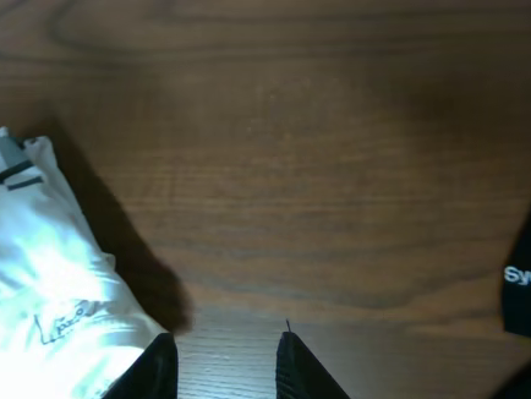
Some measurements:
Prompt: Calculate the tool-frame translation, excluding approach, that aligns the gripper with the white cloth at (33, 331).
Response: Left 13.4 cm, down 11.2 cm.

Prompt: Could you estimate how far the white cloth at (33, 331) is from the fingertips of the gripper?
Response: 22.5 cm.

